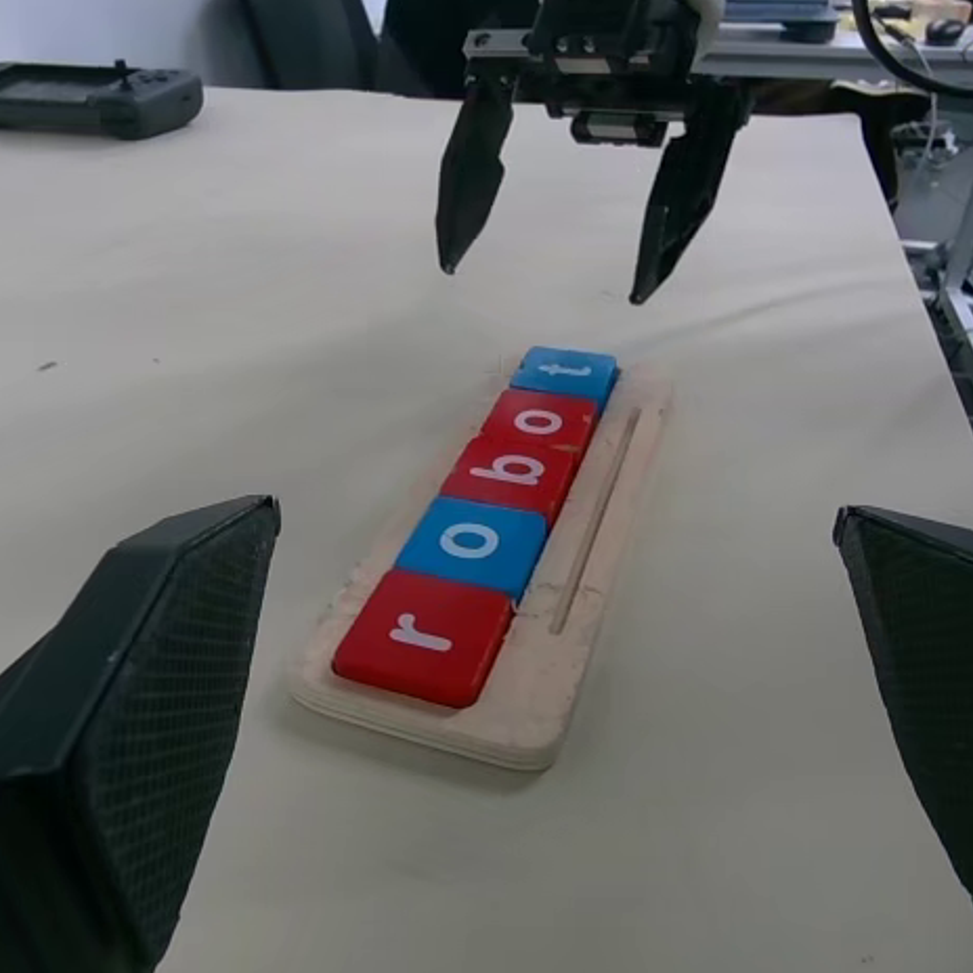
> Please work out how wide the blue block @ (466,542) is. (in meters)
0.031
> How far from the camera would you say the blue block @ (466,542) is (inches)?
7.8
